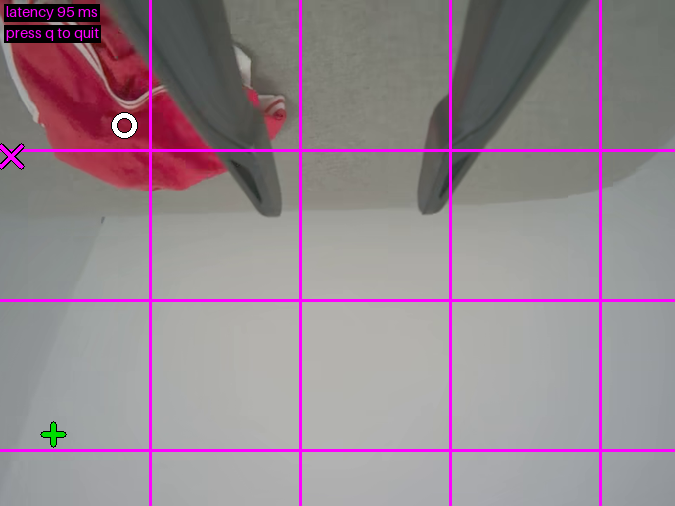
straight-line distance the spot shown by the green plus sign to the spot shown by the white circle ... 0.63 m
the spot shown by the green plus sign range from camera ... 0.58 m
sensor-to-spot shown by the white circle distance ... 0.26 m
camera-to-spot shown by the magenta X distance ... 0.37 m
